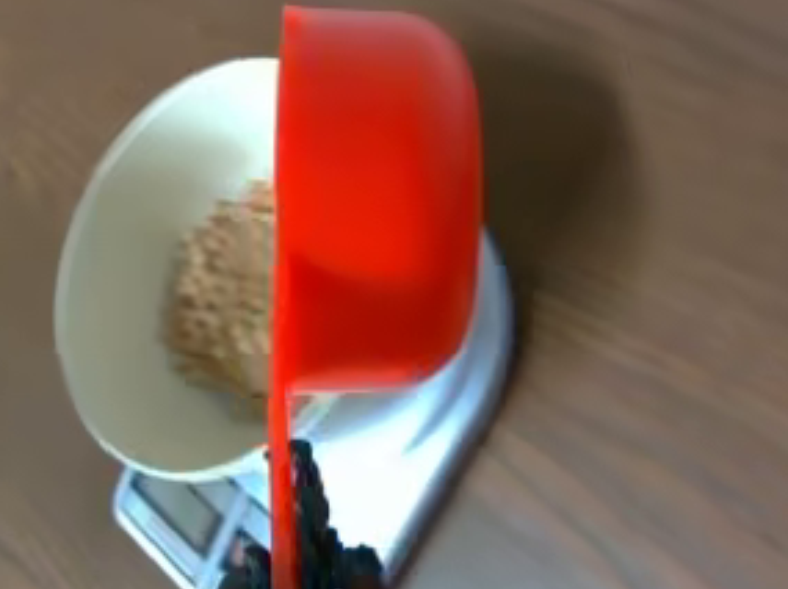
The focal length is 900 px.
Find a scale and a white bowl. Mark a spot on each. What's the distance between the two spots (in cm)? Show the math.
Scale: at (391, 457), depth ≈ 36.1 cm
White bowl: at (189, 153), depth ≈ 39.0 cm
Gap in the image plane ≈ 15.2 cm
Depth gap = 39.0 − 36.1 = 2.9 cm
Distance = √(gap in the image plane² + depth gap²) = √(15.2² + 2.9²) = 15.5 cm
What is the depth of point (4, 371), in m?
0.574
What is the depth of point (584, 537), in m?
0.337
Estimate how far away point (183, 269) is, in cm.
41.7
